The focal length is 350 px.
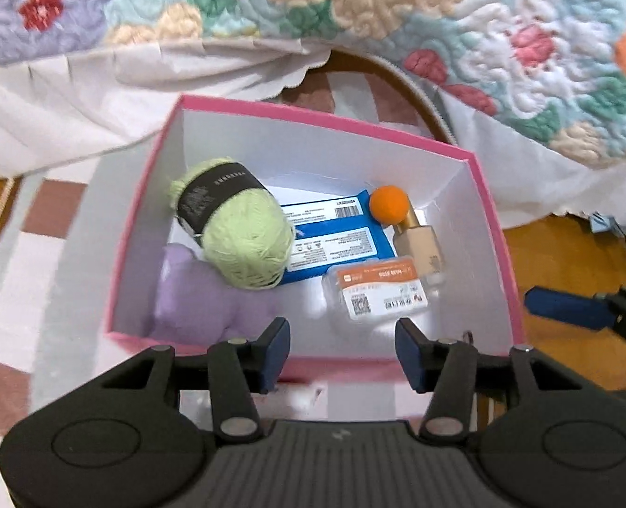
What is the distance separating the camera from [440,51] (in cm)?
25.4

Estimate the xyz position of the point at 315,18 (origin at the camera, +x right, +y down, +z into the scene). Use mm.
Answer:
(-2, -212, 263)

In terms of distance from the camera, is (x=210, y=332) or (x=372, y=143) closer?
(x=210, y=332)

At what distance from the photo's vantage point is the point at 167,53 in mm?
291

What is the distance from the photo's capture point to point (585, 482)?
3.5cm

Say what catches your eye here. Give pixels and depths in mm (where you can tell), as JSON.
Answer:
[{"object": "purple toy", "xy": [195, 293], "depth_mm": 265}, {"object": "clear case", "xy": [378, 290]}, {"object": "flat blue pack", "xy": [336, 232], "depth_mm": 335}, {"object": "orange ball", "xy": [388, 206], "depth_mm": 329}, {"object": "checked mat", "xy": [45, 218], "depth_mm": 284}, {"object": "beige bottle", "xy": [422, 246], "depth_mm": 332}]

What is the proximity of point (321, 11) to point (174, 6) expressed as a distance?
14.7 cm

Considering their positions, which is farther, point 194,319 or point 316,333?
point 316,333

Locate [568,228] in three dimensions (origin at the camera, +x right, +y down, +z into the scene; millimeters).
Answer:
(444, -42, 491)

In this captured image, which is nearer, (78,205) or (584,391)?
(584,391)

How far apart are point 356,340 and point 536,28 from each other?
32.0 cm

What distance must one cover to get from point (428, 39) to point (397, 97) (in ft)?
0.294

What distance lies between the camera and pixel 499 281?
259 mm

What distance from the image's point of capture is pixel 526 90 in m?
0.249

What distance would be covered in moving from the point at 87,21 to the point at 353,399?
43.3cm

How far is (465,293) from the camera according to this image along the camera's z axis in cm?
30.2

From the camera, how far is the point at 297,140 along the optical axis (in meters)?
0.304

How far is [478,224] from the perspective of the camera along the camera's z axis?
296 mm
